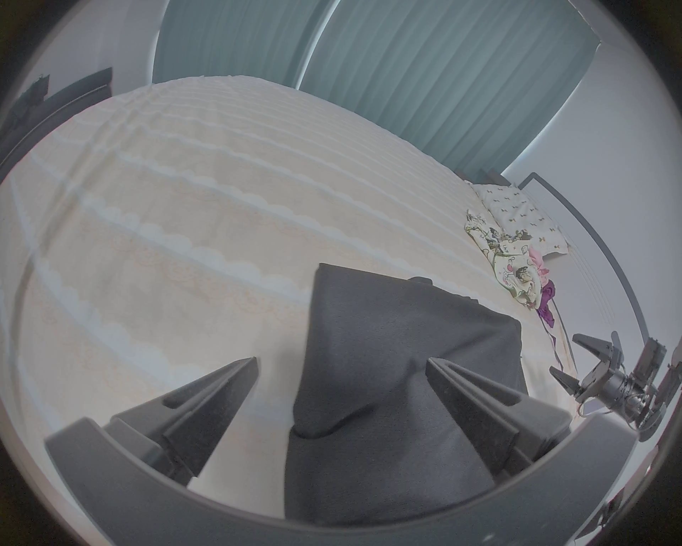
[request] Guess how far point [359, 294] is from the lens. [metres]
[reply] 0.126 m.
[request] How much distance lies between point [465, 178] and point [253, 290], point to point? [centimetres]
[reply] 177.5 cm.
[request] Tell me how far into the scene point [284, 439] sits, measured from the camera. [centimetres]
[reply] 7.6 cm.
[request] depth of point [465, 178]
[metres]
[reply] 1.257 m.
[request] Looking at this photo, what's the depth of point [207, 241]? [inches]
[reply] 4.8 in.
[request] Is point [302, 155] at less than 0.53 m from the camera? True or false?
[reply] True.
